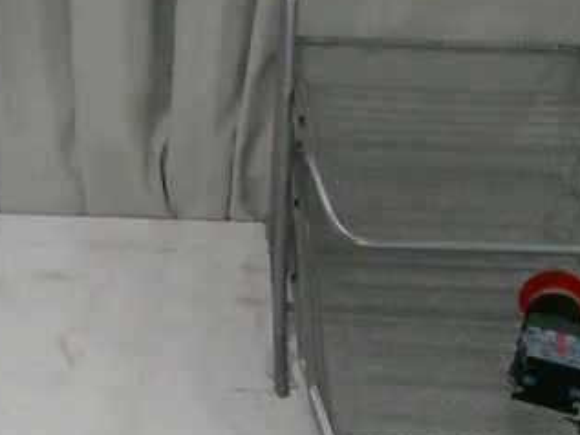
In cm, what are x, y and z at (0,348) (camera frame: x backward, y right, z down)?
(-52.8, -21.9, 9.9)

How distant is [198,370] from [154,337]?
0.178 feet

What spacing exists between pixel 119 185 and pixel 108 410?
11.40 inches

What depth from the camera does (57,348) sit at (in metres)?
0.54

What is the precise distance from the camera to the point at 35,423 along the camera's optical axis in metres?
0.46

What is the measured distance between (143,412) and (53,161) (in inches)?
12.79

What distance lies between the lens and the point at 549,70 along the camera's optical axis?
68.1 centimetres

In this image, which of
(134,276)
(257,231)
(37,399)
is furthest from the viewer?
(257,231)

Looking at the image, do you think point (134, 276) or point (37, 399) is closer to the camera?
point (37, 399)

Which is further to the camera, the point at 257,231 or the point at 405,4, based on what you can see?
the point at 257,231

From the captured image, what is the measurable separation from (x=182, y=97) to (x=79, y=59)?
0.317ft

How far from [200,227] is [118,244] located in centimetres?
8.8

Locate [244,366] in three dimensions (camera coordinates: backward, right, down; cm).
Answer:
(-53.4, -3.4, 11.0)

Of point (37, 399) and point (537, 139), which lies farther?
point (537, 139)

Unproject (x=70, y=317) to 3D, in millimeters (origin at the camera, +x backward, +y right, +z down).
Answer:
(-577, -179, 81)

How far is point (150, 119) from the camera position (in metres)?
0.69

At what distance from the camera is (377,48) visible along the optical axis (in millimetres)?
659

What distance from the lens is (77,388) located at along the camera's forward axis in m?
0.50

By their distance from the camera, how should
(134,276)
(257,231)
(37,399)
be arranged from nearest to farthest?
(37,399), (134,276), (257,231)

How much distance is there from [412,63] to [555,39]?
122 mm

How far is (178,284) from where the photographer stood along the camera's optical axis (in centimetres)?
63.6

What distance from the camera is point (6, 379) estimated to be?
1.625ft

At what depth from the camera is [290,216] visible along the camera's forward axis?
0.51 meters
